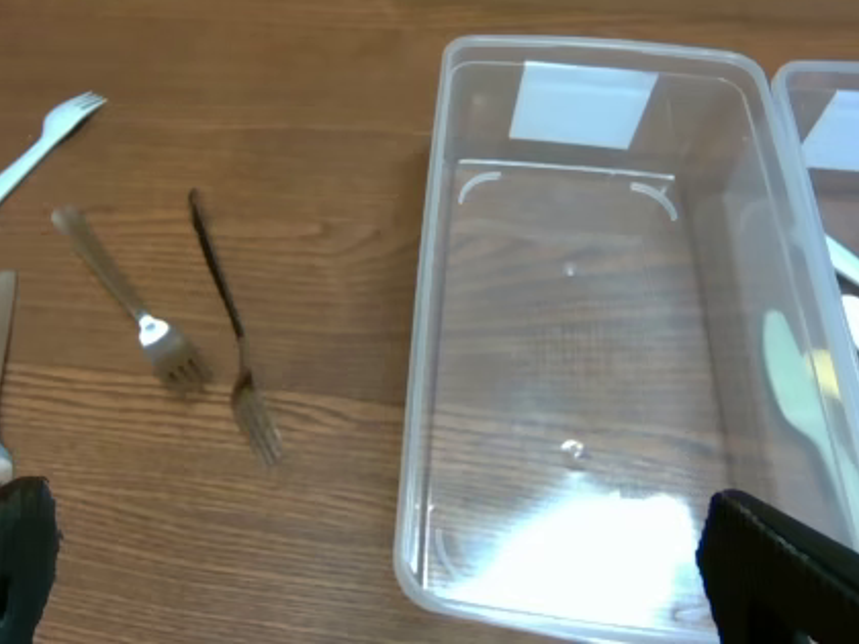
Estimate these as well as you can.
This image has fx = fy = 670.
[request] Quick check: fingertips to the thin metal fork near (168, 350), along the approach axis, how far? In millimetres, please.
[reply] 265
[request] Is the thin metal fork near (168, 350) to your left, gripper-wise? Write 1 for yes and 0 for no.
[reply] 1
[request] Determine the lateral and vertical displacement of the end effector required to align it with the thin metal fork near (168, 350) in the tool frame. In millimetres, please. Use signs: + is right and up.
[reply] -127, -141
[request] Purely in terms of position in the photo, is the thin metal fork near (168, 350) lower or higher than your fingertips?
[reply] higher
